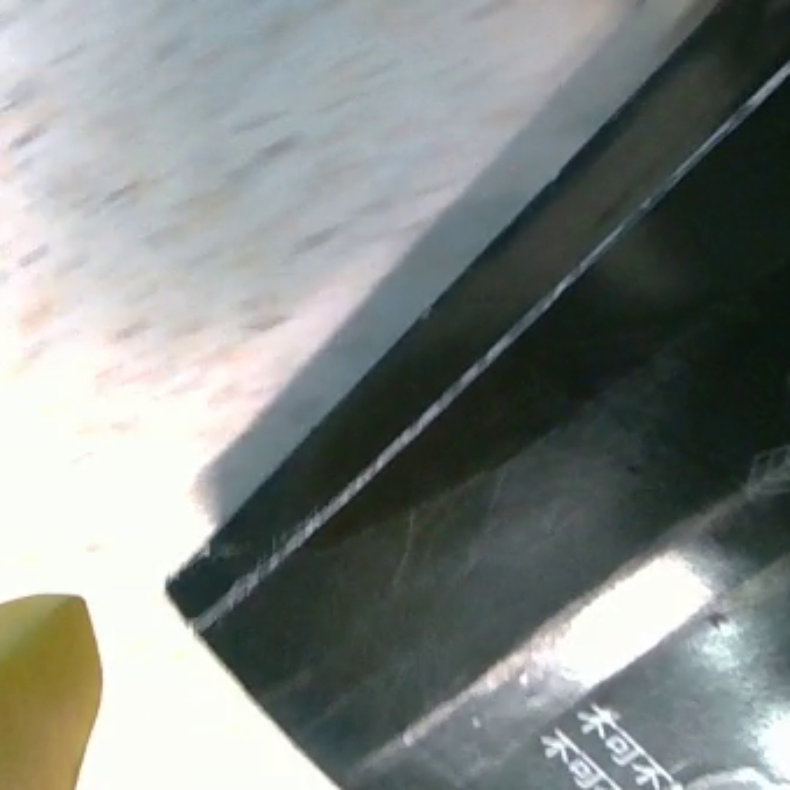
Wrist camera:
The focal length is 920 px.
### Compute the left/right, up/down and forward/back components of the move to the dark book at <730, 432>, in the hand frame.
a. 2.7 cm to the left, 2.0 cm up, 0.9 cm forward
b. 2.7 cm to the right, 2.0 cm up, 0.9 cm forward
b

